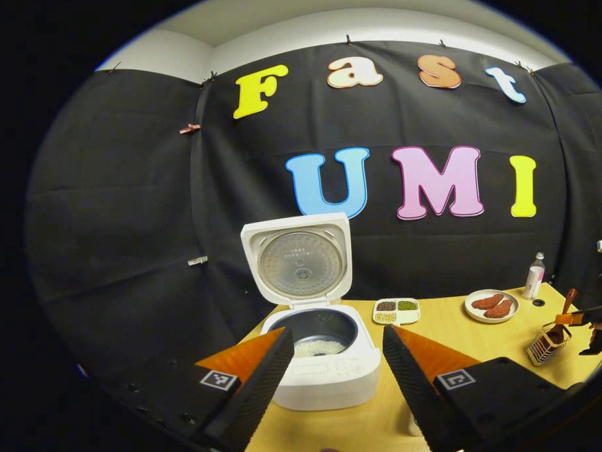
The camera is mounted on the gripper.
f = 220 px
closer to viewer point (415,326) vs point (210,124): Point (415,326).
point (192,250) z distance from camera: 0.92 metres.
point (332,95) / point (210,124) distance: 0.61 metres.
depth to point (259,161): 0.85 metres.
distance camera to point (332,95): 0.69 metres.
point (400,341) observed depth: 0.10 metres.
point (210,129) distance to camera: 0.90 metres.
